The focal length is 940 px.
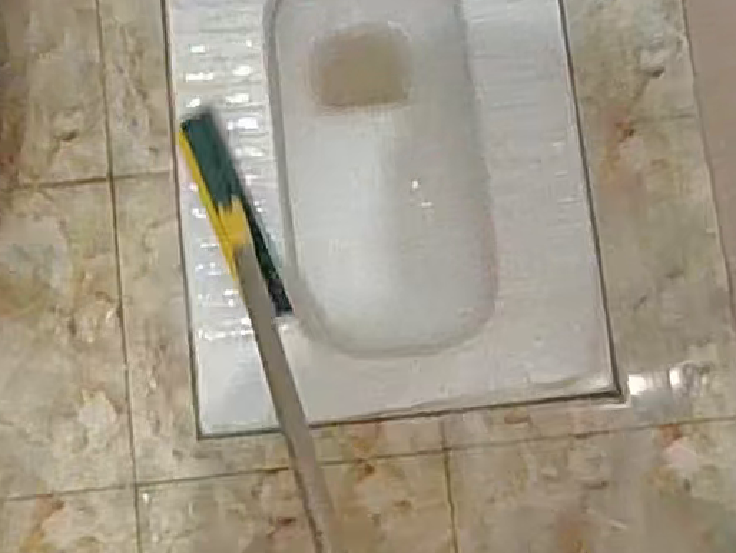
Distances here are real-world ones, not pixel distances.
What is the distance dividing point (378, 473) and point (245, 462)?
13.2 centimetres

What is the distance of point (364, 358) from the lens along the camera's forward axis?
100.8cm

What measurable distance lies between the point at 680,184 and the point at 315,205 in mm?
390

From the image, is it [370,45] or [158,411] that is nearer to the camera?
[158,411]

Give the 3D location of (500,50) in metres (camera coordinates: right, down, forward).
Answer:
(0.138, -0.235, 0.964)

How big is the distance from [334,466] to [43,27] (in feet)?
1.756

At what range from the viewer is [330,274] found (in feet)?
3.385

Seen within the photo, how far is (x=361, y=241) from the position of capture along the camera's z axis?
3.408ft

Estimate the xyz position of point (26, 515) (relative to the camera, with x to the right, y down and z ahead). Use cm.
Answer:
(-33.6, 23.3, 93.8)

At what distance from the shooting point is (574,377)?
94.7 centimetres

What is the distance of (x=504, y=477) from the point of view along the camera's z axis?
945mm

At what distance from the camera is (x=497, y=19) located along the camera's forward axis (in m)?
0.964

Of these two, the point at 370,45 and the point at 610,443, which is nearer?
the point at 610,443

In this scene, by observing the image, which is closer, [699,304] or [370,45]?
[699,304]

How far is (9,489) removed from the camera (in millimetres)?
938

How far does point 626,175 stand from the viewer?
0.962 metres

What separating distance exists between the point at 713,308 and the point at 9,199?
2.356ft

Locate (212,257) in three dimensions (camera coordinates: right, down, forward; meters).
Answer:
(-0.156, -0.020, 0.937)

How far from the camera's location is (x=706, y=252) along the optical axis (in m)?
0.958

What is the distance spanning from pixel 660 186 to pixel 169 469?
0.568m

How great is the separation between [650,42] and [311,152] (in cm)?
39.4
